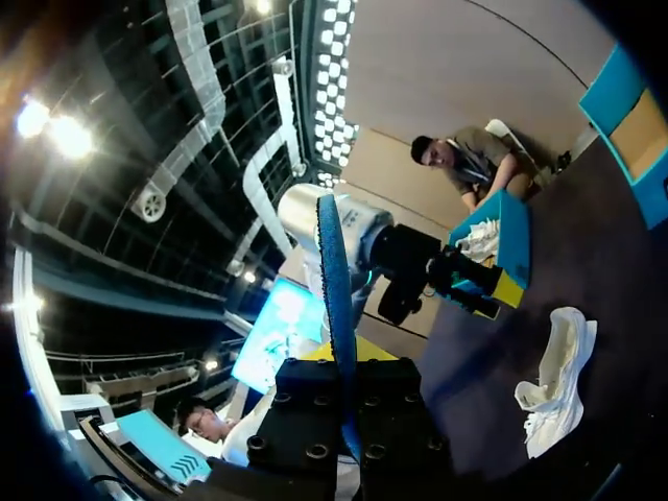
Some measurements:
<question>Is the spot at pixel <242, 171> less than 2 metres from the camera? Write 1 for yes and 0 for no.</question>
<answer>0</answer>
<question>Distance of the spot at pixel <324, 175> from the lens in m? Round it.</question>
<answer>6.8</answer>
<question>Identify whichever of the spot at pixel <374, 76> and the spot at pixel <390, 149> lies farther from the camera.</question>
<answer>spot at pixel <390, 149></answer>
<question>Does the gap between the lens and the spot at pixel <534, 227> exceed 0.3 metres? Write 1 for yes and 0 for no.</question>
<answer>1</answer>
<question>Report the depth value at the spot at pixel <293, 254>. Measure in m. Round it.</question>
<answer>2.2</answer>
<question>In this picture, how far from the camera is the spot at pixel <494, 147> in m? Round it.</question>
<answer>0.9</answer>
